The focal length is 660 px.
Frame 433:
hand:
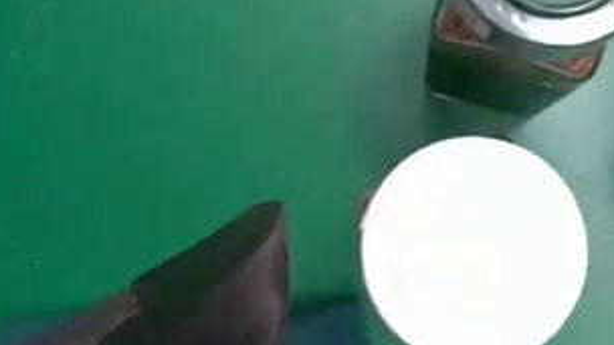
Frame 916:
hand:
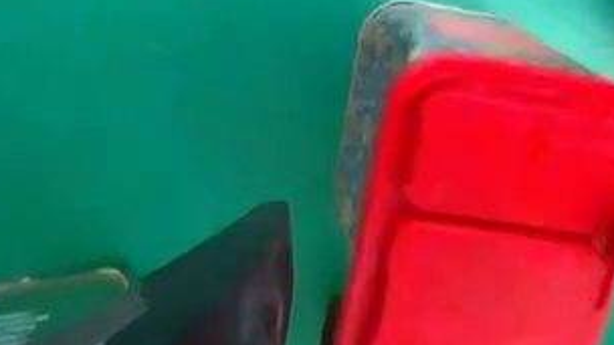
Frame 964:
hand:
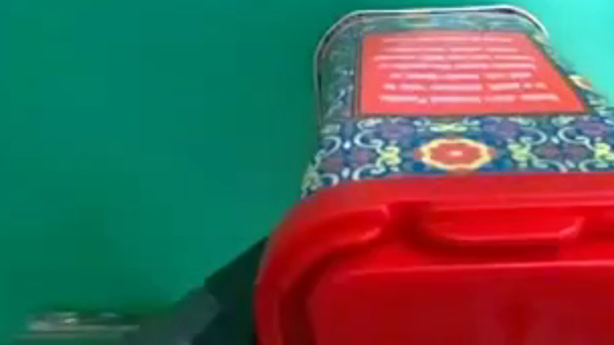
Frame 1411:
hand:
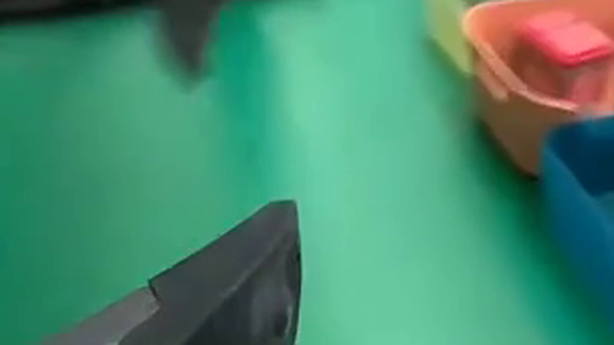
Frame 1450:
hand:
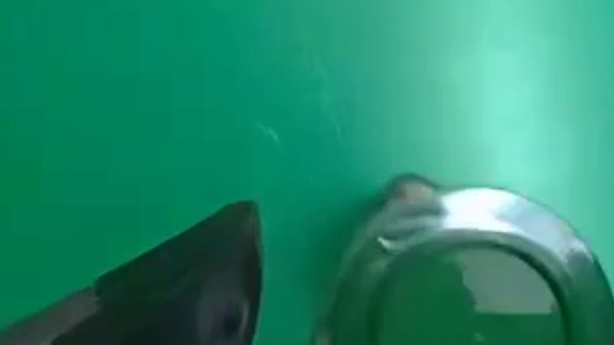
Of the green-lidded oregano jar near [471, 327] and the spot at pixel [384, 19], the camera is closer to the green-lidded oregano jar near [471, 327].
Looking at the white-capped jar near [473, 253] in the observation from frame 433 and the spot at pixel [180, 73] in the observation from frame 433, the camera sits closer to the white-capped jar near [473, 253] in the observation from frame 433.
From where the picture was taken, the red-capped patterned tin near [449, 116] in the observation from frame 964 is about 83 mm away.
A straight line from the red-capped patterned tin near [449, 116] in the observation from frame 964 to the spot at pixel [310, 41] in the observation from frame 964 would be 70 mm long.
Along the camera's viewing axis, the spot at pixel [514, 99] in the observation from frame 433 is 191 mm out.
